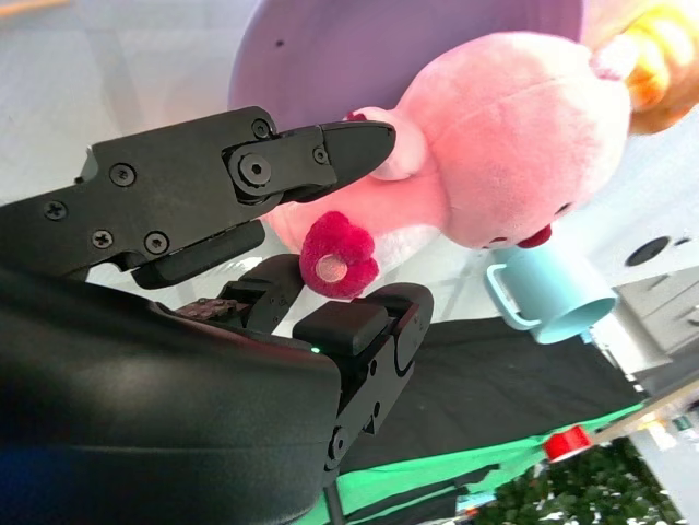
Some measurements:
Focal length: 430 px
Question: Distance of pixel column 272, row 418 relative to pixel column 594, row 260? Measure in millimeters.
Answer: They're about 548 millimeters apart.

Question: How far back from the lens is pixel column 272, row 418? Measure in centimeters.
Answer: Around 7.1 centimeters.

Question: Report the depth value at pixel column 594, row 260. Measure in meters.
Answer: 0.522 meters.

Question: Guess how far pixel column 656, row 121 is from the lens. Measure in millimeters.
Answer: It's 283 millimeters away.

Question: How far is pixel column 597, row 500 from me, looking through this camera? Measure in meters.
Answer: Around 4.297 meters.

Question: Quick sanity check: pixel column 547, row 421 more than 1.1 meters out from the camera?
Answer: No

